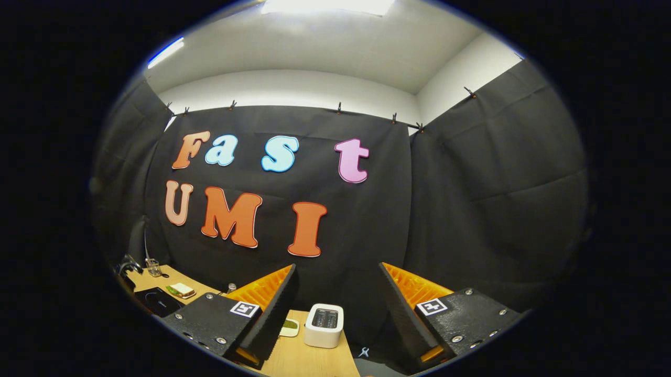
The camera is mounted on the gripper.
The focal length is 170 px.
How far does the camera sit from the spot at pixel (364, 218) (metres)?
0.819
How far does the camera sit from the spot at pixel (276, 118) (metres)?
0.895
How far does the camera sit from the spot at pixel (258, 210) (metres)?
0.754
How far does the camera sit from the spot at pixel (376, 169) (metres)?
0.873
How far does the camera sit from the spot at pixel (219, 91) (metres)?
1.548
